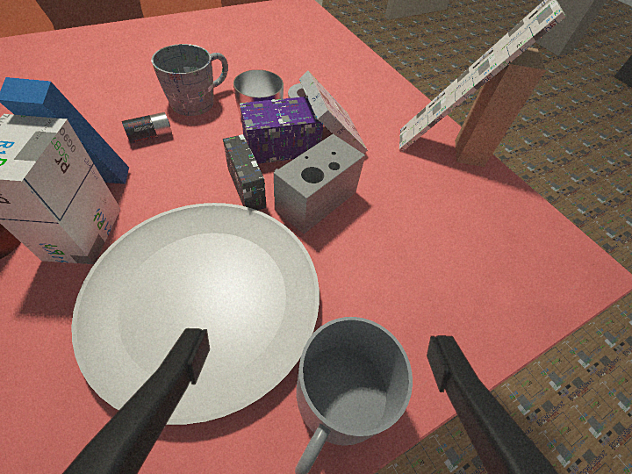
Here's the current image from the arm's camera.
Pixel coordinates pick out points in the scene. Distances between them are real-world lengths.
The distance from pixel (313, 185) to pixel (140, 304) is 0.23 meters.
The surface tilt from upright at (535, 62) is 90 deg.
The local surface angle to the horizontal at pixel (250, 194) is 90 deg.
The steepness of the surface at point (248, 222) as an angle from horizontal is 25 deg.
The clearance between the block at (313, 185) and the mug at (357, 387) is 0.15 meters.
